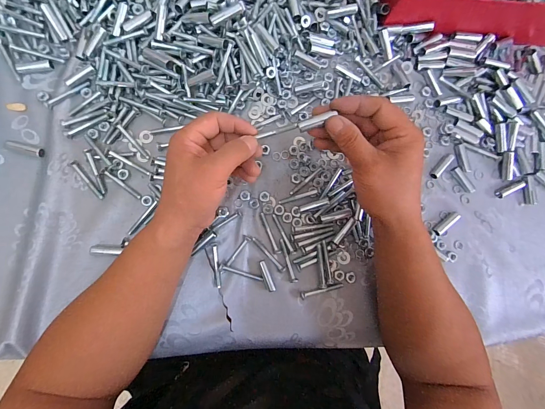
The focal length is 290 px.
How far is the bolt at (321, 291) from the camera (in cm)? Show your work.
Endpoints: (300, 297), (342, 283)
Physical span ≈ 5.6 cm
Span in pixels = √((342 − 300)² + (297 − 283)²) = 44 px
Depth = focal length × physical span / span in pixels = 290 × 5.6 / 44 = 36.9 cm
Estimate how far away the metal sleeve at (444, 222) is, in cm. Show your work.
Endpoints: (435, 234), (457, 212)
Physical span ≈ 4.1 cm
Span in pixels = √((457 − 435)² + (234 − 212)²) = 31 px
Depth = focal length × physical span / span in pixels = 290 × 4.1 / 31 = 38.4 cm
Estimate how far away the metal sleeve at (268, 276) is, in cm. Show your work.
Endpoints: (260, 261), (272, 291)
Physical span ≈ 4.1 cm
Span in pixels = √((272 − 260)² + (291 − 261)²) = 32 px
Depth = focal length × physical span / span in pixels = 290 × 4.1 / 32 = 37.2 cm
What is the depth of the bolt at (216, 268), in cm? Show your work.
Endpoints: (214, 243), (218, 288)
Physical span ≈ 5.6 cm
Span in pixels = √((218 − 214)² + (288 − 243)²) = 45 px
Depth = focal length × physical span / span in pixels = 290 × 5.6 / 45 = 36.1 cm
